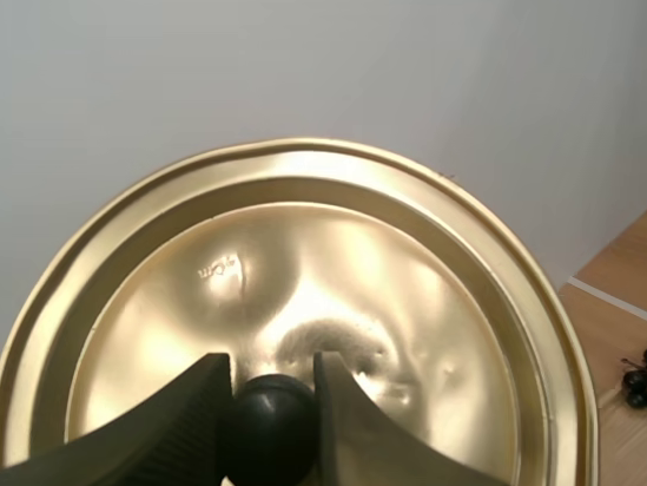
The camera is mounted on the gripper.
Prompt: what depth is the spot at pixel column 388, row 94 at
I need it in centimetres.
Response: 39.3cm

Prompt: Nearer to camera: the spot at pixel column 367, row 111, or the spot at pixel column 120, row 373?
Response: the spot at pixel column 120, row 373

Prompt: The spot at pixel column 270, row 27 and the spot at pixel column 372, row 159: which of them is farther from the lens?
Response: the spot at pixel column 270, row 27

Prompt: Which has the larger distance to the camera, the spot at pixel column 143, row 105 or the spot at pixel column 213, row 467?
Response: the spot at pixel column 143, row 105

